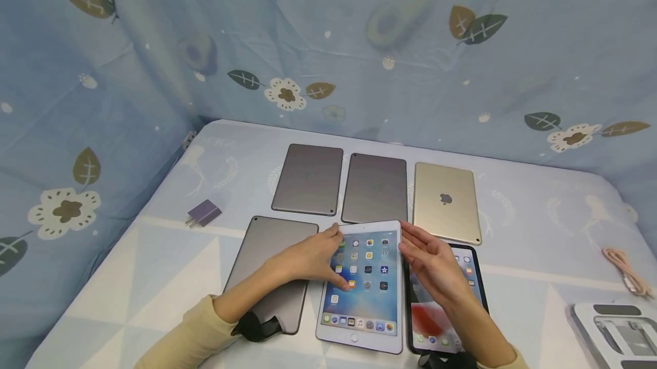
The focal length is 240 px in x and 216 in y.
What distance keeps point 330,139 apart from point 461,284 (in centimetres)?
44.5

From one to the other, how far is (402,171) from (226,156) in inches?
16.46

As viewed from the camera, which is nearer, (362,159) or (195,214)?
(195,214)

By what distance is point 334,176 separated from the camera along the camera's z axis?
54.9cm

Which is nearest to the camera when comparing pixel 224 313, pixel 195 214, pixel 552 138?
pixel 224 313

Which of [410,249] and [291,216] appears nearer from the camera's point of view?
[410,249]

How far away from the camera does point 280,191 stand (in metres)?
0.518

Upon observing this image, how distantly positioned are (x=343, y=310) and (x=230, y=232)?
254 millimetres

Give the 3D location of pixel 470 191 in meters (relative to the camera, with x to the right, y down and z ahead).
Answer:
(0.315, 0.016, 0.548)

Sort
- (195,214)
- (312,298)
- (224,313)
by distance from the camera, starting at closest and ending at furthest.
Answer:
(224,313) < (312,298) < (195,214)

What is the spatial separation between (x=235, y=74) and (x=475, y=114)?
0.521 metres

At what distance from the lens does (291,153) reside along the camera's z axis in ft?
1.916

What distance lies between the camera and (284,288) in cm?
40.2

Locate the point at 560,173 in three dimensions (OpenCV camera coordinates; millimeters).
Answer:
(586, -32, 620)

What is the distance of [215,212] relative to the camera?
0.462 meters

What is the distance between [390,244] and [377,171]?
22.2 centimetres

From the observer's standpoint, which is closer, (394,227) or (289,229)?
(394,227)

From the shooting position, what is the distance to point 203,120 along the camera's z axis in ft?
2.107

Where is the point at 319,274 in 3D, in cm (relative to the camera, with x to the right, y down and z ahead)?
(-1.6, 14.3, 35.0)

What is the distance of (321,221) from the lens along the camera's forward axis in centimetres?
47.8

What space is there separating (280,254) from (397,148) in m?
0.416

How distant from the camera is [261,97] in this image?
563 millimetres

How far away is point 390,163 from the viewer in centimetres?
57.9
